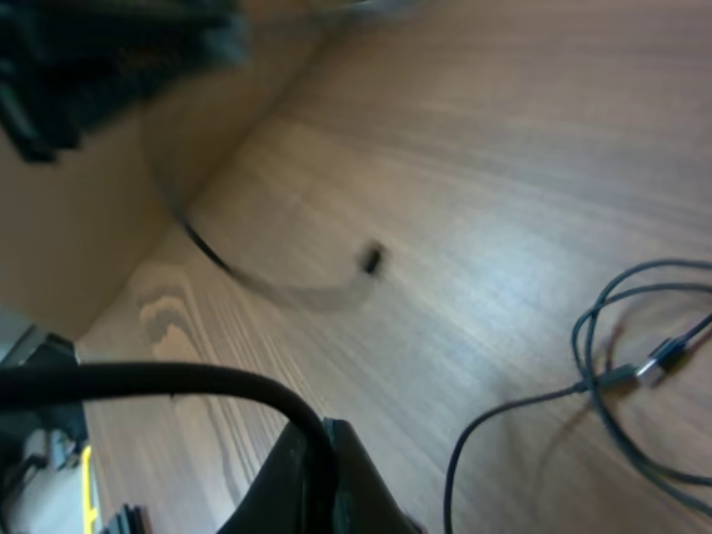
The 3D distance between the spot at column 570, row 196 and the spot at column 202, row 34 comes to 30 centimetres.
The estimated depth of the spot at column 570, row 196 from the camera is 39 centimetres.
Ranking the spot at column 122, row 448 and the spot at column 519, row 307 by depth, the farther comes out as the spot at column 122, row 448.
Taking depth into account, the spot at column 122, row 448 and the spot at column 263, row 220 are 33 centimetres apart.
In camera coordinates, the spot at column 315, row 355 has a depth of 45 centimetres.
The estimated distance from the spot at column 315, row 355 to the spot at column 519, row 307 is 19 centimetres.
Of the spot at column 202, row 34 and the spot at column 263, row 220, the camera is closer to the spot at column 202, row 34.
